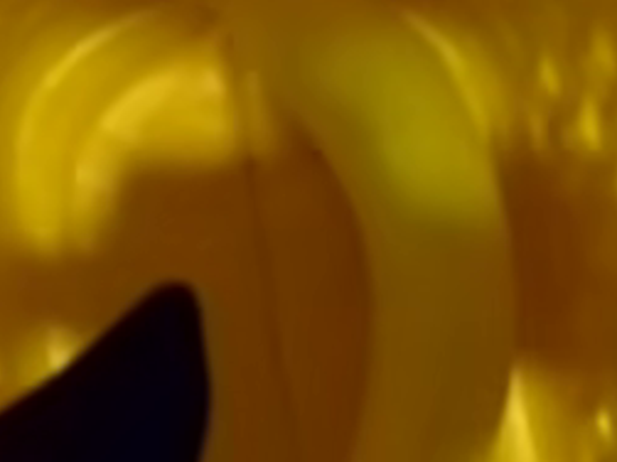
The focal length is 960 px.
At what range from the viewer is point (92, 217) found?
22.7 centimetres

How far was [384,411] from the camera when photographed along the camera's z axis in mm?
228

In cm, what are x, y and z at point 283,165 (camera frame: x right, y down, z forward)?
(-0.6, -1.5, 22.7)

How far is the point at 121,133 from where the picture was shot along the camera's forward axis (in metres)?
0.23

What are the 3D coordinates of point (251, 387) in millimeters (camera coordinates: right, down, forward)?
(-14, 38, 230)

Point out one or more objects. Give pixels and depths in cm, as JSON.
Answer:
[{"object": "banana", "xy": [394, 146], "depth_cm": 22.0}]

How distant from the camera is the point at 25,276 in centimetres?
21.6

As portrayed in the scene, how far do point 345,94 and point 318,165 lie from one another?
0.02 meters

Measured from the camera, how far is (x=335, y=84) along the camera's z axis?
22.0 cm

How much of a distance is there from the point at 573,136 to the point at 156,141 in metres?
0.10

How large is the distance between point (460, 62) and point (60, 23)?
0.09 meters

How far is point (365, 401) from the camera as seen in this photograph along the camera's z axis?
0.23 m

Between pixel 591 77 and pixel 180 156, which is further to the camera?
pixel 180 156

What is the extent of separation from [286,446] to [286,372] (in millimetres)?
18

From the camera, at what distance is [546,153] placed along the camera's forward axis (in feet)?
0.69

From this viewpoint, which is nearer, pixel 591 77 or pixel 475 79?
pixel 591 77

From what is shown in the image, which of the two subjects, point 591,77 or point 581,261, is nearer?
point 591,77

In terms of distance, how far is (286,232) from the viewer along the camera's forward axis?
22.9 cm
